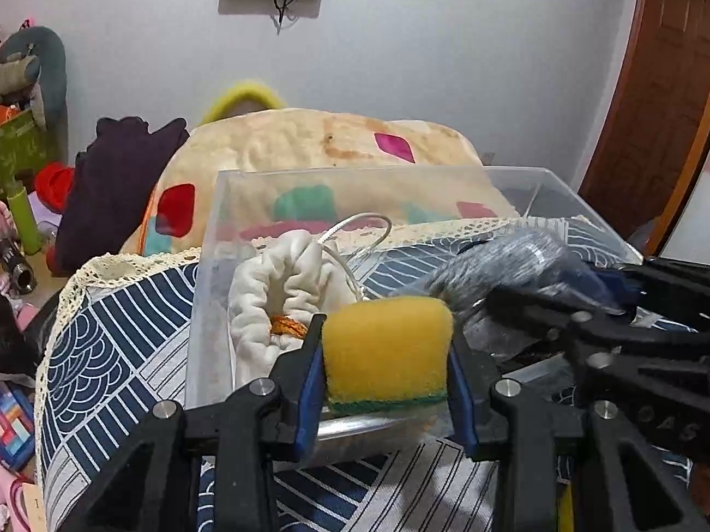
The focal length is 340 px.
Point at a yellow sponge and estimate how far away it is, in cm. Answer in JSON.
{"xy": [387, 351], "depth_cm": 9.6}
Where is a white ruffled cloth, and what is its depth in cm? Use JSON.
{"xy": [287, 291], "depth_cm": 12.8}
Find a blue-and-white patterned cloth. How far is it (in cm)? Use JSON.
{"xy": [111, 351], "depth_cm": 15.4}
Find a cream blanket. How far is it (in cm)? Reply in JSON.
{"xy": [329, 143], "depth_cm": 63.5}
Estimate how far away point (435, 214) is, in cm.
27.0
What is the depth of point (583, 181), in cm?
209.7
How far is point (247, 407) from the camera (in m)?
0.068
